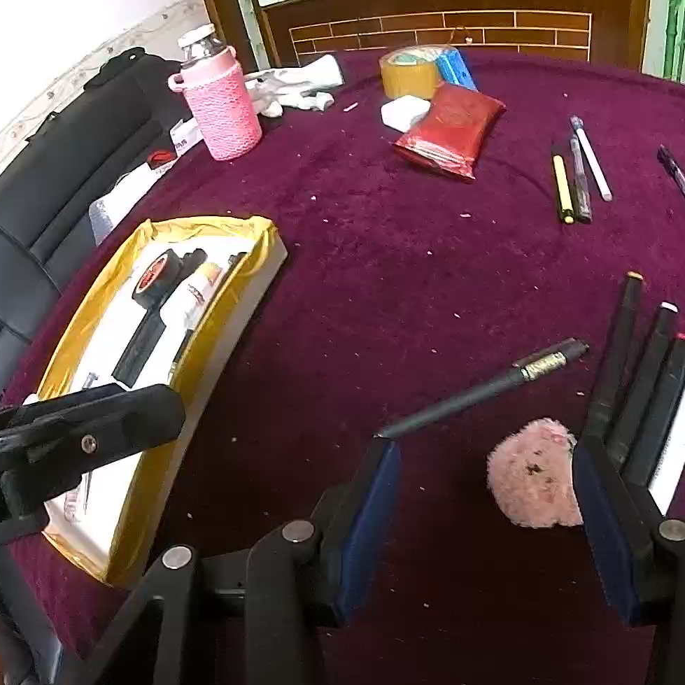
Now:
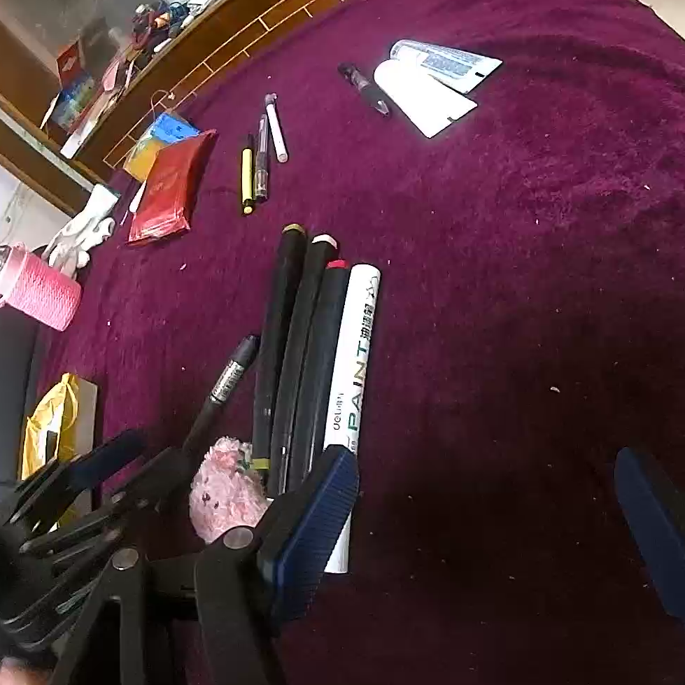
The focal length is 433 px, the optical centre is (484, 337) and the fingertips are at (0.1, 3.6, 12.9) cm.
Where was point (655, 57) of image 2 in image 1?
out of view
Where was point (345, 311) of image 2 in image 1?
out of view
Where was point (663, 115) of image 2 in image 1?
out of view
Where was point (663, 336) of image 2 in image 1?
out of view
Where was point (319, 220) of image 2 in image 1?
[652, 284]
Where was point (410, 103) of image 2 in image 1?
out of view
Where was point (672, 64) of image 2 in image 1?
out of view
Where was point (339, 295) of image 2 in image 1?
out of view
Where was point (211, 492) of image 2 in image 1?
[545, 466]
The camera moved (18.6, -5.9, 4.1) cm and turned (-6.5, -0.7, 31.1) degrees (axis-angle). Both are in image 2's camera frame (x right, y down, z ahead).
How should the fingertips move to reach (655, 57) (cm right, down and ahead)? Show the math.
Match in image 1: out of view, so can't triangulate
Depth by eye ≈ 20.1 cm
Right of the camera ≈ 10.1 cm
Down from the camera ≈ -16.5 cm
Offset = (right, down, depth) − fingertips = (10.1, -16.5, 20.1) − (0.1, 3.6, 12.9) = (10.0, -20.1, 7.2) cm
Would the fingertips close on that exact spot? no
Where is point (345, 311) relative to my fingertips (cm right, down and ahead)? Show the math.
Match in image 1: out of view, so can't triangulate
Depth by eye ≈ 19.7 cm
Right of the camera ≈ -6.5 cm
Down from the camera ≈ -1.2 cm
Offset = (right, down, depth) − fingertips = (-6.5, -1.2, 19.7) − (0.1, 3.6, 12.9) = (-6.6, -4.8, 6.8) cm
Would the fingertips close on that exact spot? no
